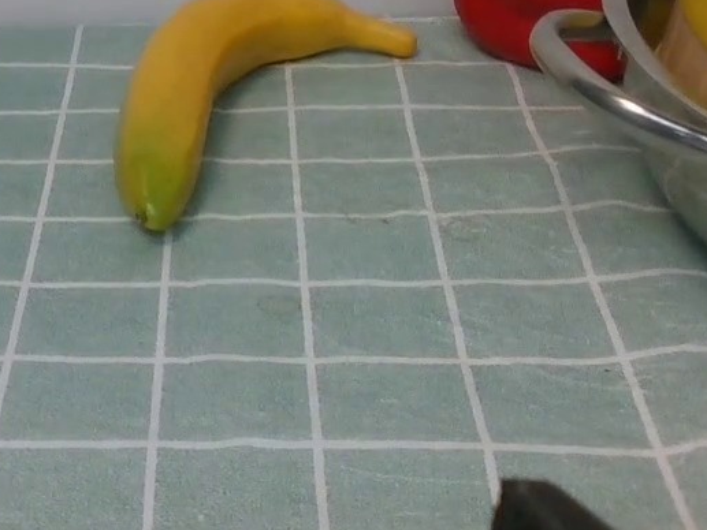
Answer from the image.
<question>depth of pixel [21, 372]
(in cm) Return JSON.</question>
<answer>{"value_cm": 35}</answer>
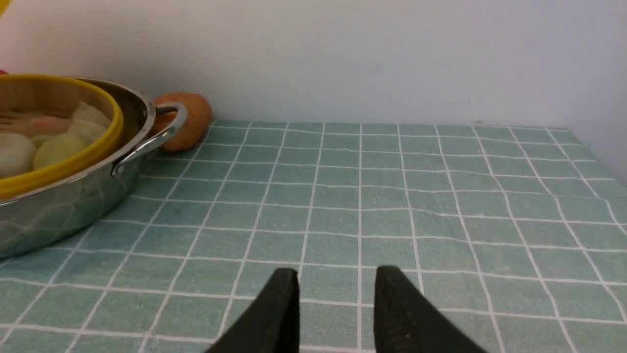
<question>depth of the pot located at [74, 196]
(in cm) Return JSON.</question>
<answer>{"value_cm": 36}</answer>
